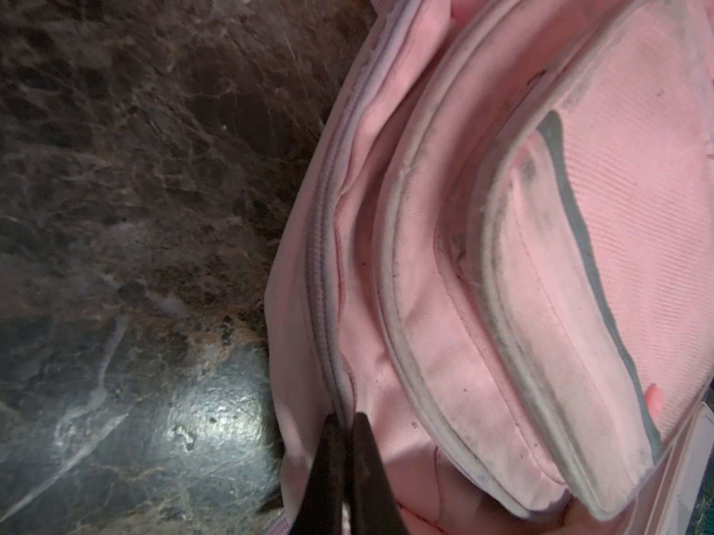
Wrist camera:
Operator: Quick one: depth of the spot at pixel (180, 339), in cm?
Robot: 11.4
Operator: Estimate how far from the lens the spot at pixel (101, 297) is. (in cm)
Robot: 10.1
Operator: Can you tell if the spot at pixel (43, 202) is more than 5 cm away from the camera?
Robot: Yes.
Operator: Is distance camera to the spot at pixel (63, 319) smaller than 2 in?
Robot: No.
